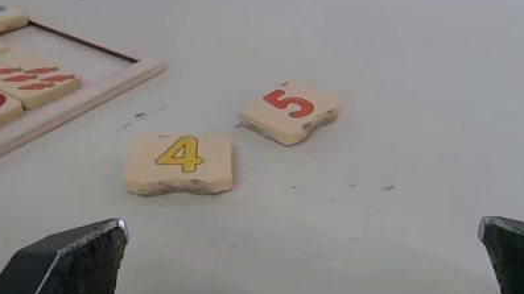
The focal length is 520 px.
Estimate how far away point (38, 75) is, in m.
0.214
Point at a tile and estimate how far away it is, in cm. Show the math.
Location: (164, 162)
Edges: (127, 165), (231, 165)
Span in pixels = 231 - 127 = 104 px
Actual span ≈ 3.5 cm
Distance = focal length * actual span / span in pixels = 520 * 3.5 / 104 = 17.5 cm
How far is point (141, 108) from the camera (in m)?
0.207
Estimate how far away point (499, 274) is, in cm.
9.5
